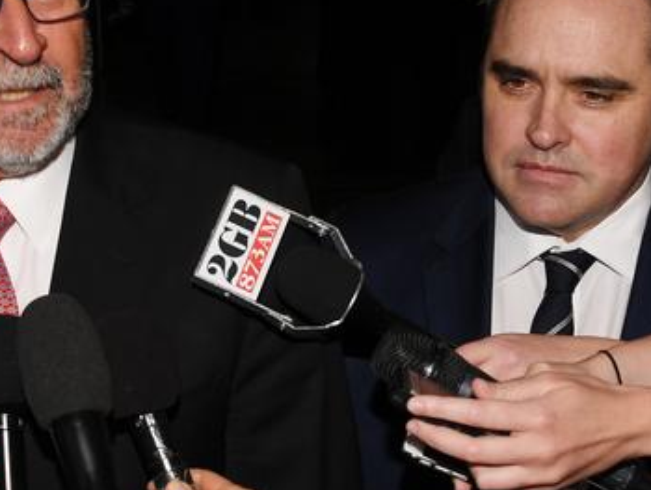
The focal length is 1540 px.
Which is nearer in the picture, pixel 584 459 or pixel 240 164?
pixel 584 459

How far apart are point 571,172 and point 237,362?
0.61 meters

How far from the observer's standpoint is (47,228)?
7.74ft

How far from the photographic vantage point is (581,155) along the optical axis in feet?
8.04

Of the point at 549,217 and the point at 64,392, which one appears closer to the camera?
the point at 64,392

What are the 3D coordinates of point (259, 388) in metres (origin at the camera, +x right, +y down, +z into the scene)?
(-0.10, 0.22, 2.34)

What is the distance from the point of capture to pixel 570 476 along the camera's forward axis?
199 cm

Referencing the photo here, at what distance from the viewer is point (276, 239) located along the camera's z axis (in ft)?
6.81

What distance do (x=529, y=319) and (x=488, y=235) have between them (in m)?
0.16

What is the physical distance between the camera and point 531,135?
2461 millimetres

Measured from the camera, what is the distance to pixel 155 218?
2.39 m

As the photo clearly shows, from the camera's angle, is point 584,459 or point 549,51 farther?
point 549,51

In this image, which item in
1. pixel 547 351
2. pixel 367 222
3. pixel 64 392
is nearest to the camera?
pixel 64 392

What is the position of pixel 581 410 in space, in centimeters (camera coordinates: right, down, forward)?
(33, 22, 201)

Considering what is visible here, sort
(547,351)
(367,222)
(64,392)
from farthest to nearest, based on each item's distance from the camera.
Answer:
(367,222), (547,351), (64,392)

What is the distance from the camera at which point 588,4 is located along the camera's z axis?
2.48 meters

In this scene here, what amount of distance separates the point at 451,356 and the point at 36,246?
721mm

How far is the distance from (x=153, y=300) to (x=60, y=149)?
0.88 feet

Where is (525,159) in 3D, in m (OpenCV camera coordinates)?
(0.32, -0.14, 2.48)

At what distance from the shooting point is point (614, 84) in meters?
2.46

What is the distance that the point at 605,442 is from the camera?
2.03 meters

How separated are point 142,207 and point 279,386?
351 millimetres

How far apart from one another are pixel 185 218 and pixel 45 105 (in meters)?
0.28
